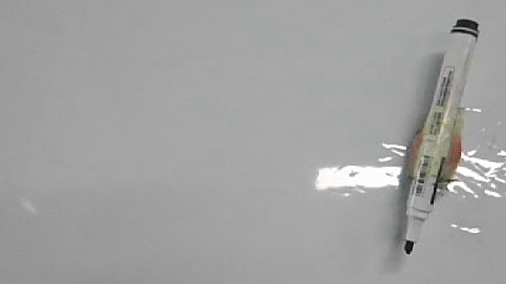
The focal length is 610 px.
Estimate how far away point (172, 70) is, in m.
0.37
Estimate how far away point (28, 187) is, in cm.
36.2
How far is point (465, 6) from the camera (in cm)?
37.2
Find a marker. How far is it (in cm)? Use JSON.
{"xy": [436, 150], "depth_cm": 34.3}
